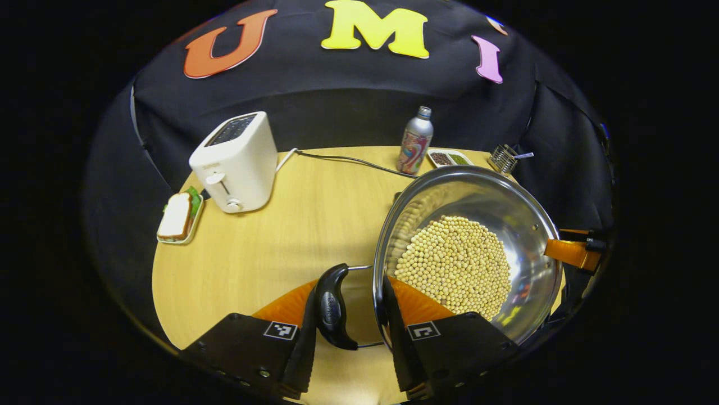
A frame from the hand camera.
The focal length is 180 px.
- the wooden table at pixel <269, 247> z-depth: 28.2 centimeters.
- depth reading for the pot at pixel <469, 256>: 19.0 centimeters.
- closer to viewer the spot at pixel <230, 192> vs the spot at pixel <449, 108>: The spot at pixel <230, 192>.
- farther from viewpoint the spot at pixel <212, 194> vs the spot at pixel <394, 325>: The spot at pixel <212, 194>.
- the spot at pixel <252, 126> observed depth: 26.9 centimeters.
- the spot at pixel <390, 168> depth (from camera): 43.9 centimeters.
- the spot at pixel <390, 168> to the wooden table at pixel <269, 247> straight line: 34.3 centimeters.
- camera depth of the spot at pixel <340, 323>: 9.4 centimeters.
